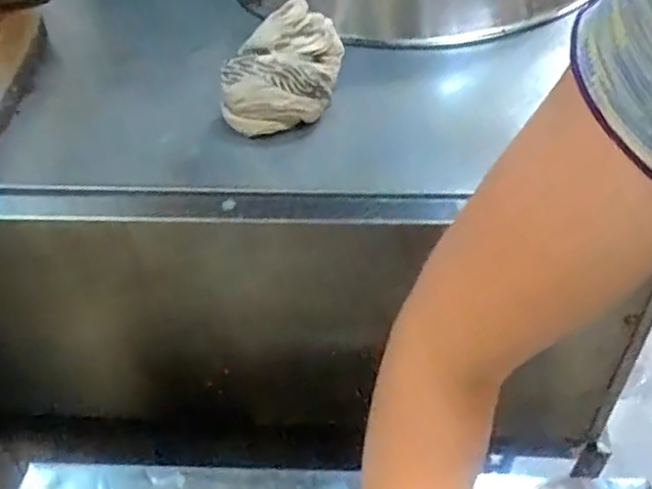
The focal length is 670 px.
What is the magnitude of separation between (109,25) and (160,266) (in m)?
0.241

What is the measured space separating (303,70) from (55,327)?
364 millimetres

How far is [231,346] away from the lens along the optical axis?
0.719m

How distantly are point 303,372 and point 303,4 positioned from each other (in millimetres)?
426

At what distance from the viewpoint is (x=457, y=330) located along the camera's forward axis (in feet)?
1.045

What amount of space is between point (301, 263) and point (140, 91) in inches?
8.97

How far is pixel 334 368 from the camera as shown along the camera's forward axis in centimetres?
77.2

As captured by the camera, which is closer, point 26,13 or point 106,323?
point 26,13

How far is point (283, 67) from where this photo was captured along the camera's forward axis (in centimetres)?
45.3

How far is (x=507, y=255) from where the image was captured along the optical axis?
30.4cm

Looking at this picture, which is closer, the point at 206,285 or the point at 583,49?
the point at 583,49

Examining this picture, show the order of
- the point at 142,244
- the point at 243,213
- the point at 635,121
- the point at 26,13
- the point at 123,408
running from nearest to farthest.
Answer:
1. the point at 635,121
2. the point at 243,213
3. the point at 26,13
4. the point at 142,244
5. the point at 123,408

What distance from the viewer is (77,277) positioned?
0.609 metres

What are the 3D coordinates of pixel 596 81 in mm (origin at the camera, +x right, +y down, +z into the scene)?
(91, -55, 227)

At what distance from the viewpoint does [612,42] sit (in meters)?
0.223

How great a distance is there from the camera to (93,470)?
0.487m

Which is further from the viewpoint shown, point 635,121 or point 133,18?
point 133,18

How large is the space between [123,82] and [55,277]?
185mm

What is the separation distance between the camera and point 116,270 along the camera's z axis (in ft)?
2.023

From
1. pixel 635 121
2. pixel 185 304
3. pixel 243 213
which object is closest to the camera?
pixel 635 121

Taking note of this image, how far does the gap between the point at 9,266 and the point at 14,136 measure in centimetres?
11.4

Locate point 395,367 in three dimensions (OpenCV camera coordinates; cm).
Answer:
(3.6, 6.3, 33.9)

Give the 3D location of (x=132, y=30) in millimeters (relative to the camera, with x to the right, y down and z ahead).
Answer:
(-190, -209, 670)
